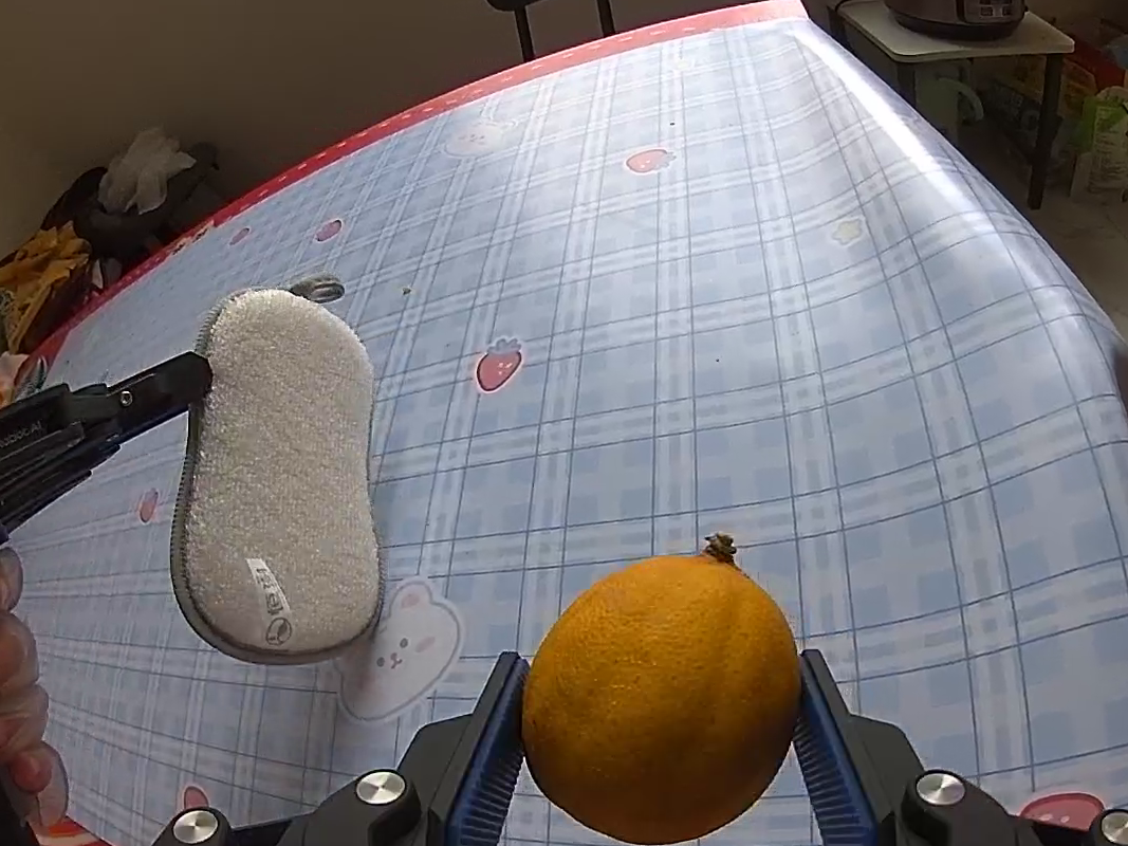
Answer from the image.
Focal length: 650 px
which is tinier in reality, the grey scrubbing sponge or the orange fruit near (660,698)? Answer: orange fruit
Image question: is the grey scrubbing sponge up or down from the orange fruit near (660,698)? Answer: up
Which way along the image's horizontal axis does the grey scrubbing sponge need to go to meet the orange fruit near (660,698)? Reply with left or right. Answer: right
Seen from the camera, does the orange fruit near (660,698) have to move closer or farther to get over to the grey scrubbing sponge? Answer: farther
